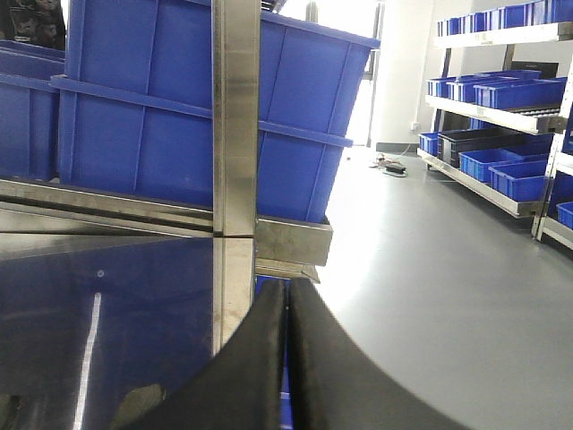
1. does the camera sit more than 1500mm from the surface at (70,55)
Nope
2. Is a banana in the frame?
Nope
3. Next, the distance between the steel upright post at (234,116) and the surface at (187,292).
Roughly 254mm in a straight line.
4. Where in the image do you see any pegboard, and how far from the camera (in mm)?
This photo doesn't show any pegboard.
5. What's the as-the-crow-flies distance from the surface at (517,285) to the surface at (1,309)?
Estimated: 2583mm.
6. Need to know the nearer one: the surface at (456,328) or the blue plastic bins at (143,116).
I'd say the blue plastic bins at (143,116).
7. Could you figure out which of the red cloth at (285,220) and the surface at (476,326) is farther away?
I can't spot any red cloth.
